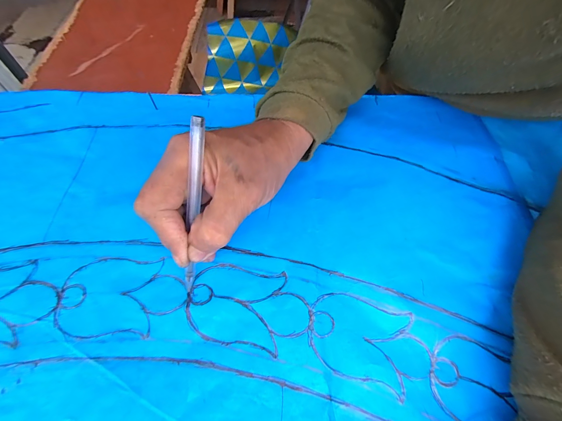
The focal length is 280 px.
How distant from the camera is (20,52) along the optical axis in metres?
1.74

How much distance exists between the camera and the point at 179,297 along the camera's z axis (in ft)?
0.71

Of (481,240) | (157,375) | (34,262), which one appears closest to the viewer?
(157,375)

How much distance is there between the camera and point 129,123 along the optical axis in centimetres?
29.7

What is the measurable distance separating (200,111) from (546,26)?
0.953 ft

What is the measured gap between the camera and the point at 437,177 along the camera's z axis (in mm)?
275

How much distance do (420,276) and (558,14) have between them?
191 millimetres

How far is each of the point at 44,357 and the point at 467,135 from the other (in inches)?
16.62

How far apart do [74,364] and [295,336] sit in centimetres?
15.3

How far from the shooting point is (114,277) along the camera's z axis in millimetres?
223

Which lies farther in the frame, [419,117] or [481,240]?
[419,117]

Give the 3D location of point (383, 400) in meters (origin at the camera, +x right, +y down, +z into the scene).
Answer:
(0.070, 0.129, 0.190)

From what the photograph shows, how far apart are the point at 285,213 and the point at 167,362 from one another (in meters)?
0.14

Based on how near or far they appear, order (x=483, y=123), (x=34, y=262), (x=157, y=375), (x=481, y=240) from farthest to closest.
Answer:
(x=483, y=123) → (x=481, y=240) → (x=34, y=262) → (x=157, y=375)

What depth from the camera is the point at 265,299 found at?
218 mm

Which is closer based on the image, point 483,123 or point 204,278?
point 204,278

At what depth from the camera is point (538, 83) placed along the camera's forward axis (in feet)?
0.71

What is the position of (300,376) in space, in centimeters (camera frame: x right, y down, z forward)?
(1.3, 11.5, 19.4)

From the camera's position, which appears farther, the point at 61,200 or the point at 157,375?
the point at 61,200

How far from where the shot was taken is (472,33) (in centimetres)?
20.8

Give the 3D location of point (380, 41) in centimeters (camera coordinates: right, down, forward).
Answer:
(9.9, -16.8, 27.9)

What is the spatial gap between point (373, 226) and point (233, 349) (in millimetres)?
151

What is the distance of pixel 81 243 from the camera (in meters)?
0.23
